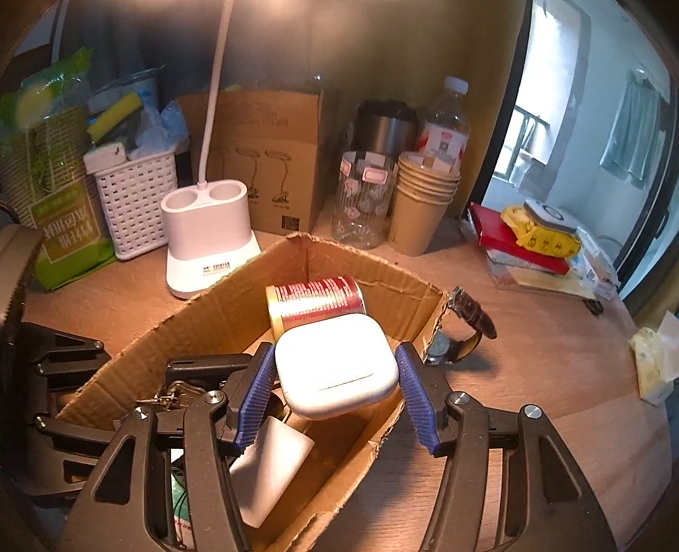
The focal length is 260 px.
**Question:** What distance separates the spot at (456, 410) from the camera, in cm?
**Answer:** The spot at (456, 410) appears at a camera distance of 6.9 centimetres.

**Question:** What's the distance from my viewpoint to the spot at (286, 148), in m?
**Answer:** Relative to the camera, the spot at (286, 148) sits at a depth of 0.240 metres.

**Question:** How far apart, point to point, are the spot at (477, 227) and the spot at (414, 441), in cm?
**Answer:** The vector from the spot at (477, 227) to the spot at (414, 441) has a length of 30.9 centimetres.

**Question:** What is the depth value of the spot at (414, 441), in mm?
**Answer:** The spot at (414, 441) lies at roughly 154 millimetres from the camera.

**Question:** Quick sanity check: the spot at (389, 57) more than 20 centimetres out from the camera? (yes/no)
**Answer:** Yes.

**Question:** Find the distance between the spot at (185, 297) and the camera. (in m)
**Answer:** From the lens, the spot at (185, 297) is about 0.217 metres away.

